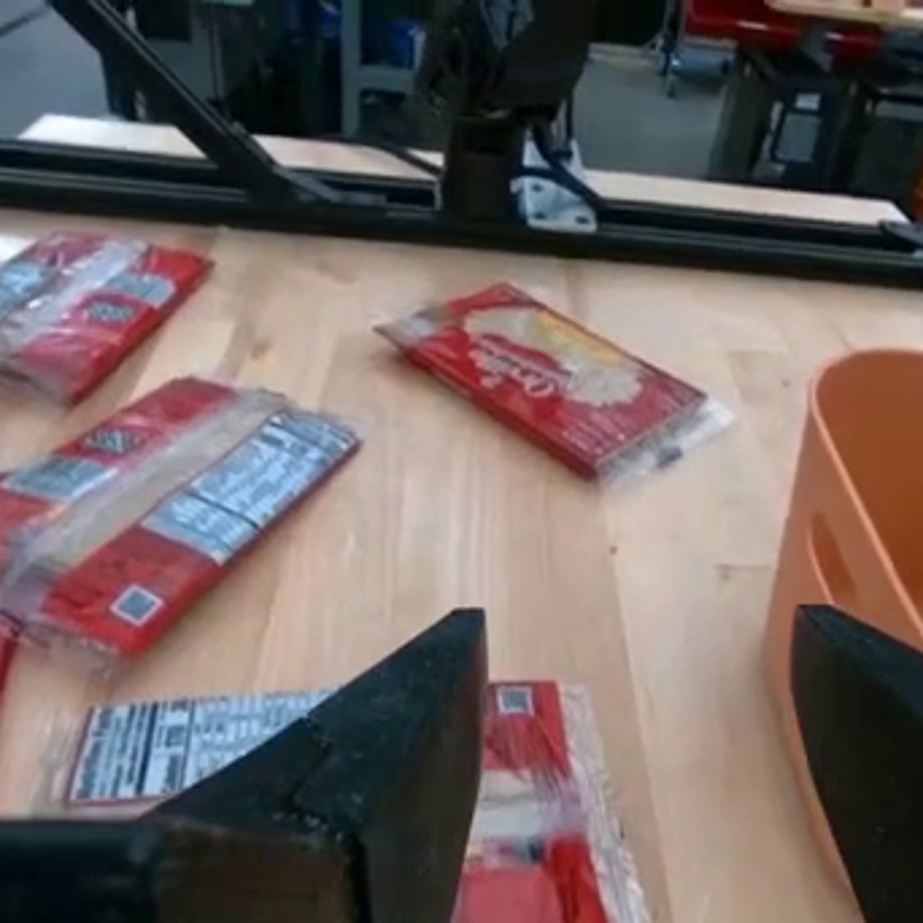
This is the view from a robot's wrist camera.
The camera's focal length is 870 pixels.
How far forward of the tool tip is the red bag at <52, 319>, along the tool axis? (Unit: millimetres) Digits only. 356
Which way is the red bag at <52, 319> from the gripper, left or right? left
